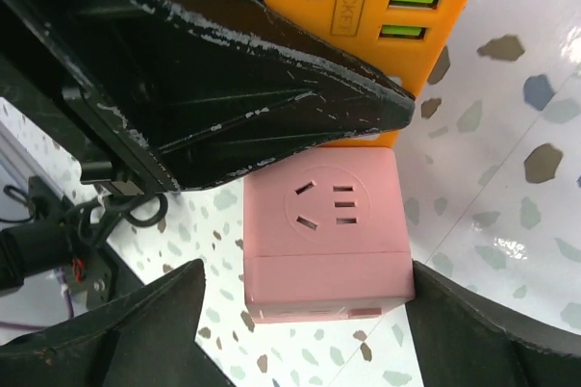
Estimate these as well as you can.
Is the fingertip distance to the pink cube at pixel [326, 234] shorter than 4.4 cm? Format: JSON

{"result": true}

